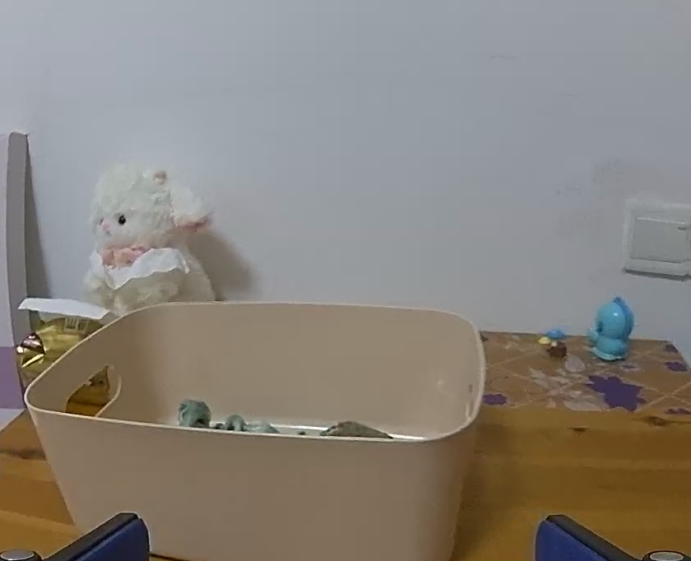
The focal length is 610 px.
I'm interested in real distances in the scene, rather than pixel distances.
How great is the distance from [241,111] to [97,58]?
223 millimetres

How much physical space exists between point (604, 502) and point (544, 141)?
437 mm

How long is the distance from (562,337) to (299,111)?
16.52 inches

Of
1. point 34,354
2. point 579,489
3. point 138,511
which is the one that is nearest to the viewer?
point 138,511

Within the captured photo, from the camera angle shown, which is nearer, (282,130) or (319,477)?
(319,477)

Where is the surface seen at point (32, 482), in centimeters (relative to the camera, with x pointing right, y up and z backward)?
(-28.2, -17.1, -47.8)

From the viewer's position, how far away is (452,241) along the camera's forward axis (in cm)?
75.2

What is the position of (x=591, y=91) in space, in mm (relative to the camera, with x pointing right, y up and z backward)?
(288, 234, -672)

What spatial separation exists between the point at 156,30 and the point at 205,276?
13.08 inches

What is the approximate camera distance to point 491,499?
0.442 meters

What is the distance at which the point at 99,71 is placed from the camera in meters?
0.754

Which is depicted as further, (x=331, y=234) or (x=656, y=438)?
(x=331, y=234)

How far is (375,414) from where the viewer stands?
52.3 cm

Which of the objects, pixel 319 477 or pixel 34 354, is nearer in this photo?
pixel 319 477

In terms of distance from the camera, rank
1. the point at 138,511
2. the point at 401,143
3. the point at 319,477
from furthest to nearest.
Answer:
1. the point at 401,143
2. the point at 138,511
3. the point at 319,477

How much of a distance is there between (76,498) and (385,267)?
492 millimetres

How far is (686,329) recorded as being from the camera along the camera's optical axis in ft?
2.395

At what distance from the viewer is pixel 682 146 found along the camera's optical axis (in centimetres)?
66.8

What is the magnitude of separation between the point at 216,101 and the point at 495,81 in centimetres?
34.0

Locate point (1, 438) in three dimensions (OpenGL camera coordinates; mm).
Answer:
(-359, -151, -551)

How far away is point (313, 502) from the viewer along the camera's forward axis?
0.326 m

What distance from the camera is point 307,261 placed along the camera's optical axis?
0.790m

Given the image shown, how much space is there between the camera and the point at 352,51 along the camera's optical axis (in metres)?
0.704
